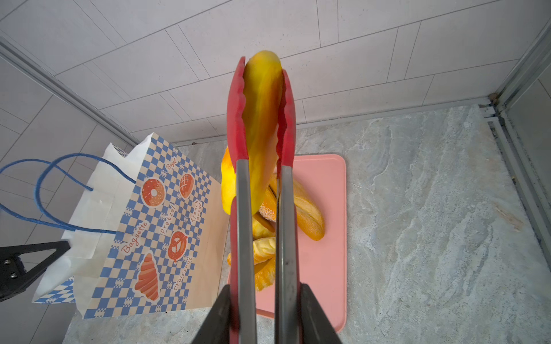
Depth of the point at (414, 211) from the viewer? Report lengths in cm. Number only. Answer: 40.9
quick q: the point at (228, 68) under 80 cm from the cam? Yes or no? Answer: yes
distance from camera to the point at (340, 155)? Report lengths in cm. Number only. Answer: 51.9
how far away is the point at (457, 131) from the camera in this shot
Report lengths in cm. Number only. Answer: 44.7
Depth reading at the point at (299, 228)? Report lengths in cm. Number only. Answer: 47.1
